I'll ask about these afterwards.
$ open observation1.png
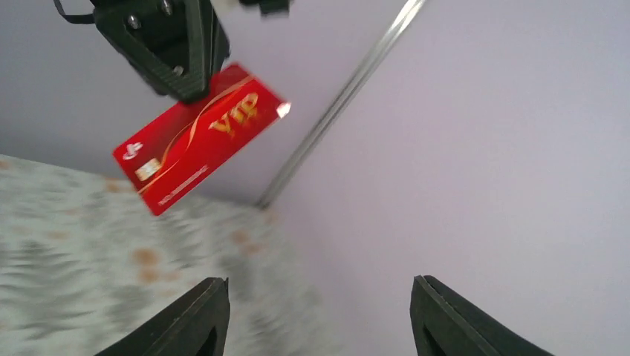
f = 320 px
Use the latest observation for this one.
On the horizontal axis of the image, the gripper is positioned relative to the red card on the right.
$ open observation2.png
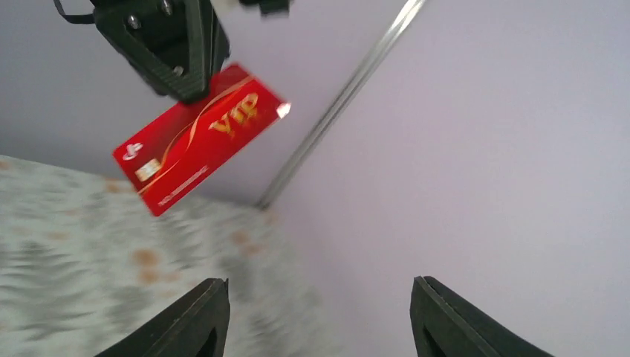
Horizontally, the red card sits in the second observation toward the left.
